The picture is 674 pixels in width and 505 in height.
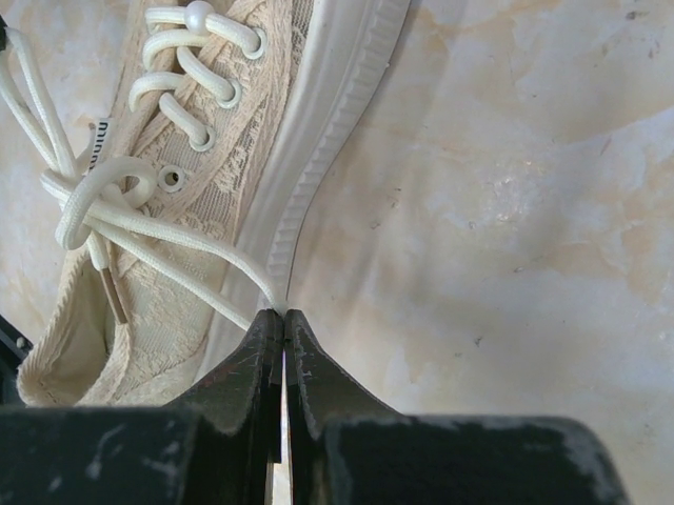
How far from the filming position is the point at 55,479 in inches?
1.12

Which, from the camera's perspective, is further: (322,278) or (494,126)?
(322,278)

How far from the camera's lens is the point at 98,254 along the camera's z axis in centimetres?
13.8

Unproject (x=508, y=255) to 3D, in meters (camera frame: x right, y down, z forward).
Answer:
(0.055, 0.001, 0.154)

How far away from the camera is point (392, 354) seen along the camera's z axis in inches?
7.07

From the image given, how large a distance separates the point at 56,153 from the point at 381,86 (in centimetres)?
11.4

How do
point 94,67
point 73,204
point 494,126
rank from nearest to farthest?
point 73,204 < point 494,126 < point 94,67

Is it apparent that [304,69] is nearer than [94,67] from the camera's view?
Yes

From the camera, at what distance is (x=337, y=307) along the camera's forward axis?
0.189 metres

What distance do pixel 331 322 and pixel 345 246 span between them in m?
0.033

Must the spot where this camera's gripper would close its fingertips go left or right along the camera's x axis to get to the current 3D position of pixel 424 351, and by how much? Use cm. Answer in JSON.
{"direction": "right", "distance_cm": 5.0}

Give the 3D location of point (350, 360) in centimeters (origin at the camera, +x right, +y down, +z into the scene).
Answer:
(0.5, 4.5, 18.9)

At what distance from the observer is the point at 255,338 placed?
110 millimetres

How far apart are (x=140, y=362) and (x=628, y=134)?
16.5cm

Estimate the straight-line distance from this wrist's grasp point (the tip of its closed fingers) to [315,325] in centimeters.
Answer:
5.0

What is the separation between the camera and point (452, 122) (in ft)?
0.514

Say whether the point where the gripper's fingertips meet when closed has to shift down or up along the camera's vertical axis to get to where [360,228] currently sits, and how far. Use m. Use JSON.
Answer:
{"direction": "up", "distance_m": 0.031}

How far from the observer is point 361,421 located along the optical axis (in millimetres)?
33

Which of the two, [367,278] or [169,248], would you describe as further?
[367,278]

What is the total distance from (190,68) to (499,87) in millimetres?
97

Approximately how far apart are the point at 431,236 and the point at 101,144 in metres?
0.121

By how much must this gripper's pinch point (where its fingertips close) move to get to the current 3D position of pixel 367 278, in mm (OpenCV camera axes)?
(29, -11, 33)

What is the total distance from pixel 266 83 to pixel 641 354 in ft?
0.443

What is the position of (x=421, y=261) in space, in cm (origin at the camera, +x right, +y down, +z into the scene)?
(3.0, 0.3, 16.8)

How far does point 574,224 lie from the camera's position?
143 mm

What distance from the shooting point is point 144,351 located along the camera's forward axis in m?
0.149

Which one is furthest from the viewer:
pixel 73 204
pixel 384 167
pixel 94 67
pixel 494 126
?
pixel 94 67
